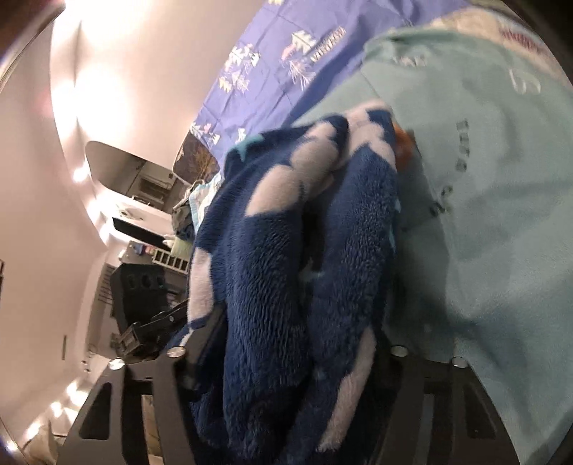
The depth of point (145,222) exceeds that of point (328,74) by 99 in.
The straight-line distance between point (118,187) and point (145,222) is 31 in.
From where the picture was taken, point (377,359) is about 3 in away.
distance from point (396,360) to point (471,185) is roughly 4 in
